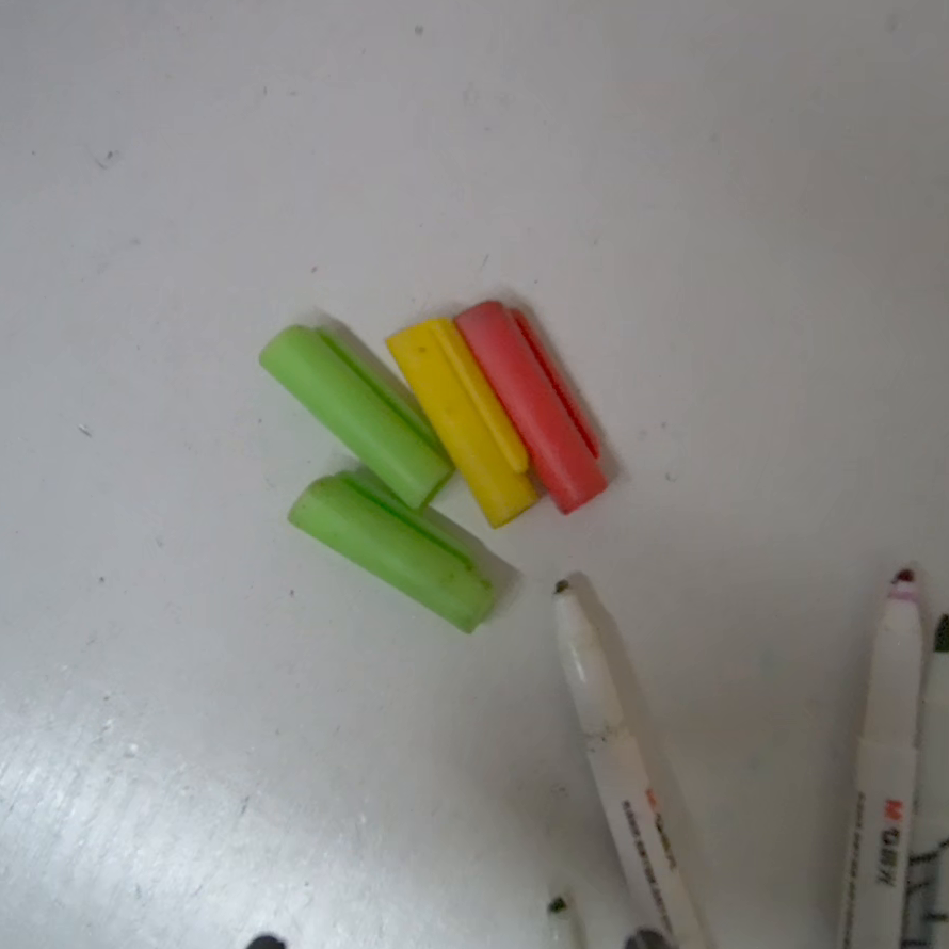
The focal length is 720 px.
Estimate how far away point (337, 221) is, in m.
0.15
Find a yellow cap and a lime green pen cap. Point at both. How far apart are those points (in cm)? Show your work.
Yellow cap: at (435, 360), depth ≈ 13.8 cm
Lime green pen cap: at (350, 396), depth ≈ 14.1 cm
Difference in the image plane ≈ 1.8 cm
Depth difference = 14.1 - 13.8 = 0.3 cm
Distance = √(difference in the image plane² + depth difference²) = √(1.8² + 0.3²) = 1.8 cm
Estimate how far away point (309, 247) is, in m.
0.15
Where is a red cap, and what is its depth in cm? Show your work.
Pixel: (507, 348)
Opposite edges: (483, 302), (588, 499)
Apparent size = √((588 - 483)² + (499 - 302)²) = 223 px
Actual size ≈ 4.1 cm
Depth = focal length · actual size / apparent size = 720 · 4.1 / 223 = 13.2 cm
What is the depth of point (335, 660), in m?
0.15
